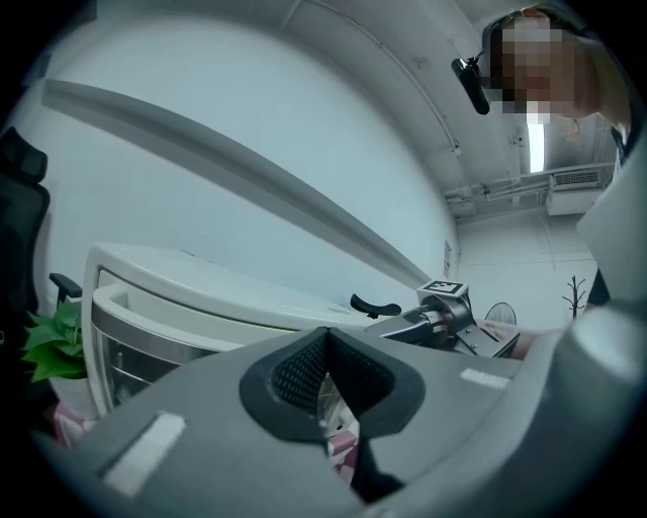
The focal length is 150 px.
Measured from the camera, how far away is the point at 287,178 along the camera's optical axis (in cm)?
66.3

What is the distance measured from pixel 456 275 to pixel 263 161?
3297mm

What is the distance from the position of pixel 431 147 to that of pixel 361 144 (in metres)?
1.39

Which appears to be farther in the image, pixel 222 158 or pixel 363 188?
pixel 363 188

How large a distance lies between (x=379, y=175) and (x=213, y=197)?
3.468 ft

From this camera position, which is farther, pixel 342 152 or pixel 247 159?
pixel 342 152

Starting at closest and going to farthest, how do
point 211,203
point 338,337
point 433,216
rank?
point 338,337
point 211,203
point 433,216

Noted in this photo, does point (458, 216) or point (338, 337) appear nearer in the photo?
point (338, 337)

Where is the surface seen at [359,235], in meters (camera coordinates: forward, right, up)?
(1.013, 0.229, 0.149)

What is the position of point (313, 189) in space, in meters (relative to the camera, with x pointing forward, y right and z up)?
(0.698, -0.056, 0.325)

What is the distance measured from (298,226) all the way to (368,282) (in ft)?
2.13

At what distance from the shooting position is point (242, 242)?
63.9 centimetres

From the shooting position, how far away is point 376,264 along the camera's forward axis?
1152mm

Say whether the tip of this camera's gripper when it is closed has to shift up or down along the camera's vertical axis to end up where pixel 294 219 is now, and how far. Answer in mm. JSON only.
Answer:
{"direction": "up", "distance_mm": 257}

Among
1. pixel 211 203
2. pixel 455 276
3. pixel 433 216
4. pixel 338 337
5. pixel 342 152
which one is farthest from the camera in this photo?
pixel 455 276

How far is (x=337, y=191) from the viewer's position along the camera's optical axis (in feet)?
2.52

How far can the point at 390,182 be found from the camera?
1095 mm

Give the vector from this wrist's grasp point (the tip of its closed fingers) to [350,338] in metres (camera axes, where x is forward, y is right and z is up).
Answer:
(-0.018, 0.008, 0.000)

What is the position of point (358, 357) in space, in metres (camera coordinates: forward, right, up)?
(0.075, 0.018, -0.056)

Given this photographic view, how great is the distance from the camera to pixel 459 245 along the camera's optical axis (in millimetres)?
2456

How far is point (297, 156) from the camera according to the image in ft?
2.12

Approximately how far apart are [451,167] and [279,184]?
7.787 ft

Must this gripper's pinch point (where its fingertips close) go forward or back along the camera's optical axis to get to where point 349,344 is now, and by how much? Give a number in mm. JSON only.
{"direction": "back", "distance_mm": 26}

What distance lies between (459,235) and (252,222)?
3583mm

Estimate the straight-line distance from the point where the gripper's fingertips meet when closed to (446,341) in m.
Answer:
0.15

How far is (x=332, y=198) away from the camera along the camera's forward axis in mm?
746

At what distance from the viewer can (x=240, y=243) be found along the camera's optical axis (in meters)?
0.63
